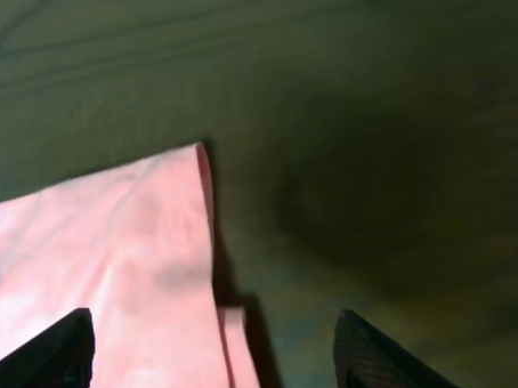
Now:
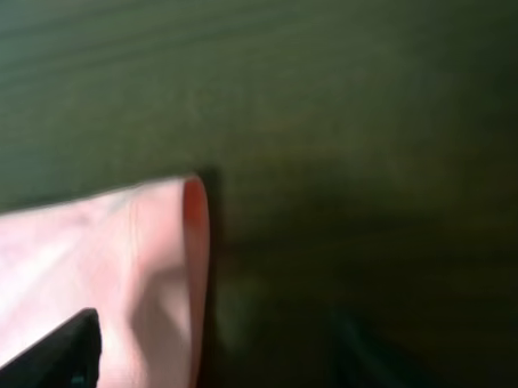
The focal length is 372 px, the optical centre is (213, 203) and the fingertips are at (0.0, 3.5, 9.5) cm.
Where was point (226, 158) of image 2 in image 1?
[218, 132]
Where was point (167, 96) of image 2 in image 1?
[170, 93]
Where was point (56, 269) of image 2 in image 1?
[120, 208]
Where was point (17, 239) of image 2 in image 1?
[85, 192]
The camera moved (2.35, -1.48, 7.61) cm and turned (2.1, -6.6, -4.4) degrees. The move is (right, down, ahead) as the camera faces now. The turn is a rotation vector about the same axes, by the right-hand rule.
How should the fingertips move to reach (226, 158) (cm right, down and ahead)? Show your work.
Same point in image 1: (218, 132)
Lens distortion: small
With the camera's turn undone = (218, 132) rotated by (-2.1, 6.6, 4.4) degrees = (266, 148)
Disparity in x = 266 − 226 = 40 px
Pixels from centre = 266 − 213 = 53 px
Depth = (focal length × move right − pixels from centre × move ahead) / disparity = (372 × 2.35 − 53 × 7.61) / 40 = (874.2 − 403.33) / 40 = 470.87 / 40 = 11.8 cm
Right of the camera = (x − centre x) × depth / focal length = (226 − 213) × 11.8 / 372 = 0.4 cm
Down from the camera = (y − centre y) × depth / focal length = (158 − 203) × 11.8 / 372 = -1.4 cm
Offset = (right, down, depth) − fingertips = (0.4, -1.4, 11.8) − (0.0, 3.5, 9.5) = (0.4, -4.9, 2.3) cm
Would closing now pinch that exact spot? no
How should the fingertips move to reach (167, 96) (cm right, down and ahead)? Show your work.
Same point in image 1: (170, 93)
Lens distortion: small
With the camera's turn undone = (170, 93) rotated by (-2.1, 6.6, 4.4) degrees = (221, 107)
Disparity in x = 221 − 167 = 54 px
Pixels from centre = 221 − 213 = 8 px
Depth = (focal length × move right − pixels from centre × move ahead) / disparity = (372 × 2.35 − 8 × 7.61) / 54 = (874.2 − 60.88) / 54 = 813.32 / 54 = 15.1 cm
Right of the camera = (x − centre x) × depth / focal length = (167 − 213) × 15.1 / 372 = -1.9 cm
Down from the camera = (y − centre y) × depth / focal length = (96 − 203) × 15.1 / 372 = -4.3 cm
Offset = (right, down, depth) − fingertips = (-1.9, -4.3, 15.1) − (0.0, 3.5, 9.5) = (-1.9, -7.8, 5.6) cm
Would closing now pinch that exact spot? no
